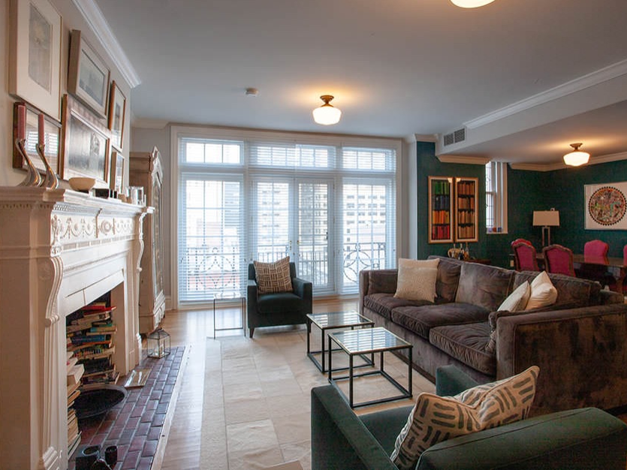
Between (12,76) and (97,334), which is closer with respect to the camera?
(12,76)

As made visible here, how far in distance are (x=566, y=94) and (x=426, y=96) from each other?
4.70ft

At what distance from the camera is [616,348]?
7.78ft

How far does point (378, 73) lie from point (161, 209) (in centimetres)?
341

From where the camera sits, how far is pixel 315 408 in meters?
1.51

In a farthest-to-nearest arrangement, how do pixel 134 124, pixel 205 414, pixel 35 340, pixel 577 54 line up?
pixel 134 124, pixel 577 54, pixel 205 414, pixel 35 340

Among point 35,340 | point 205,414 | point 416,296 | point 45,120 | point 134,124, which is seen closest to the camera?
point 35,340

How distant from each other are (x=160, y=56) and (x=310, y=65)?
132cm

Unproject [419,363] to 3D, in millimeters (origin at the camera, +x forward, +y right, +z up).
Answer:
(3225, 893, -1076)

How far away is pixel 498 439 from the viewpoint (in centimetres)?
102

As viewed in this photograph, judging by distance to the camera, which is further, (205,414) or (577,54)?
(577,54)

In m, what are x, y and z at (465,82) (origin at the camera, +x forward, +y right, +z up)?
(3.96, 1.59, 1.58)

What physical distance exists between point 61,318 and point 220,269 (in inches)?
154

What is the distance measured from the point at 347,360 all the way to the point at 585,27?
10.8ft

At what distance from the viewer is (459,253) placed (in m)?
6.28

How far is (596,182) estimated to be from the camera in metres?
6.90

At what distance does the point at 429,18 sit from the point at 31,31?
240 centimetres

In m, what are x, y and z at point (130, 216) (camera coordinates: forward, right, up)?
(3.38, -1.54, 0.16)

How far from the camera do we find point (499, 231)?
24.2 ft

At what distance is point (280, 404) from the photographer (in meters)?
2.75

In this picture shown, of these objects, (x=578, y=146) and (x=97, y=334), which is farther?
(x=578, y=146)

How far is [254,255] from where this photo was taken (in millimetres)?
6016

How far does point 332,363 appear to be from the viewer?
349 cm
